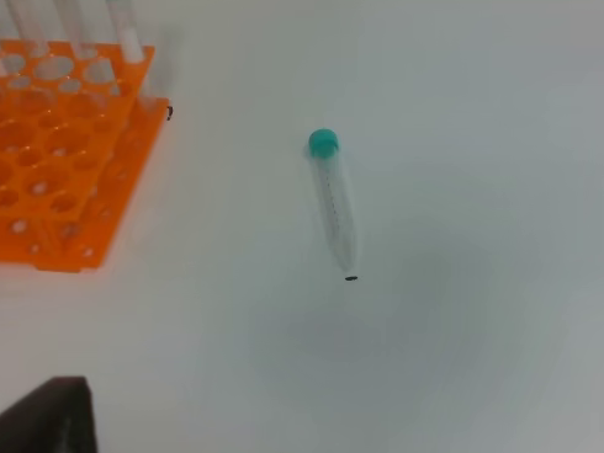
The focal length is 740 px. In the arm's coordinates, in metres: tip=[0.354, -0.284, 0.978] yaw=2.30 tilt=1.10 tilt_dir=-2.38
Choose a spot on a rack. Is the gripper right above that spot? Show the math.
Rack: at (26, 175)
Spot straight below the gripper: below the image
Offset right in the image: about -0.207 m
Offset up in the image: about 0.279 m
Image right, in the arm's axes = (cos(yaw), sin(yaw)) = (cos(2.30), sin(2.30)) = (-0.666, 0.746)
Image up, in the arm's axes = (-sin(yaw), cos(yaw)) = (-0.746, -0.666)
Move = offset right * image right + offset up * image up = -0.207 * (-0.666, 0.746) + 0.279 * (-0.746, -0.666) = (-0.070, -0.340) m
Goal = tip + move = (0.354, -0.284) + (-0.070, -0.340) = (0.284, -0.624) m
Distance to move = sqrt((-0.070)^2 + (-0.340)^2) = 0.347 m
Lined up (within 0.02 m)? 0.347 >= 0.02, so no
